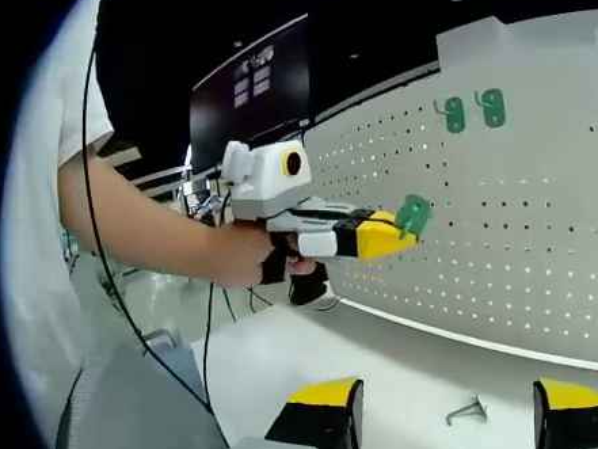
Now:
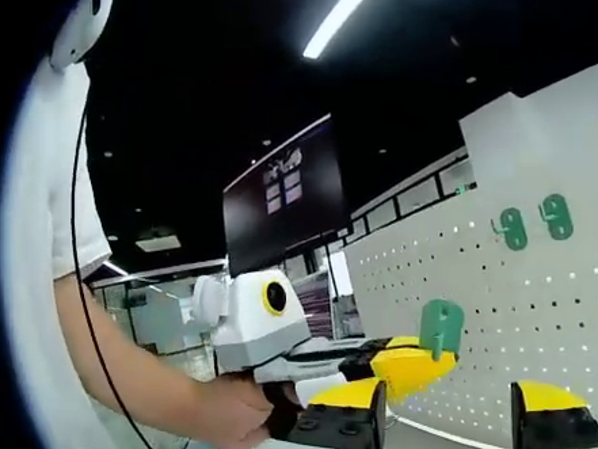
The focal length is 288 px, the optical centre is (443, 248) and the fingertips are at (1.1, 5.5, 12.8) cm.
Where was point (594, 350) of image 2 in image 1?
[535, 252]
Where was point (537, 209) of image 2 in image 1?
[477, 100]
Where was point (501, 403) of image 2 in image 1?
[446, 290]
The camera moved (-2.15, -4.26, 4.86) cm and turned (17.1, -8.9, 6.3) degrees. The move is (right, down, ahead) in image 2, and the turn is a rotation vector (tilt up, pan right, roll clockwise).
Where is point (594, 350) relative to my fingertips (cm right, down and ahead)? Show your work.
In image 1: (535, 252)
Lens distortion: too large to triangulate
Depth: about 24.9 cm
Right of the camera: about 15.2 cm
Down from the camera: about 10.4 cm
From the fingertips = (right, down, depth) - fingertips = (15.2, 10.4, 24.9) - (1.1, 5.5, 12.8) = (14.1, 4.9, 12.1) cm
Between the fingers? no
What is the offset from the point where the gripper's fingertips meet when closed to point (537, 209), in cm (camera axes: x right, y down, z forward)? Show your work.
In image 1: (477, 100)
Lens distortion: too large to triangulate
Depth: about 27.5 cm
Right of the camera: about 9.4 cm
Down from the camera: about -3.8 cm
From the fingertips = (right, down, depth) - fingertips = (9.4, -3.8, 27.5) - (1.1, 5.5, 12.8) = (8.3, -9.3, 14.7) cm
Between the fingers? no
